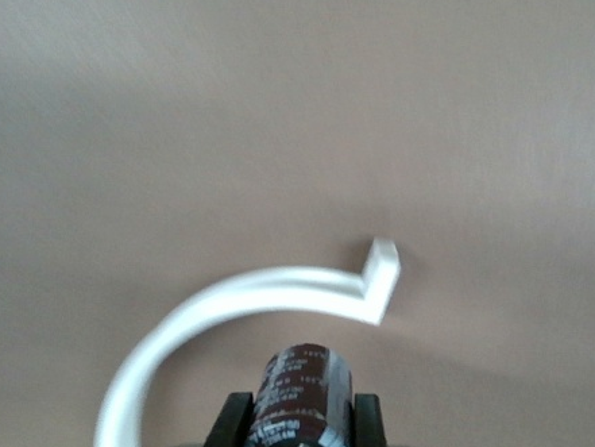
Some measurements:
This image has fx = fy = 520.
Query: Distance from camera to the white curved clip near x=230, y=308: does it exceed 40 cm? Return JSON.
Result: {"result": false}
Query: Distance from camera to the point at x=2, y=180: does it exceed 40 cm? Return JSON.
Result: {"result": false}
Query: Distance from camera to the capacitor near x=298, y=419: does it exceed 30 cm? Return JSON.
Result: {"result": false}
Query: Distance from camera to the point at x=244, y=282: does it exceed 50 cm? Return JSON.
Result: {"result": false}
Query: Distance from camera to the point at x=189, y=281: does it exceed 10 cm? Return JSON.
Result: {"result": true}
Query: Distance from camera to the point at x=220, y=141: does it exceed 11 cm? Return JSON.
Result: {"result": true}
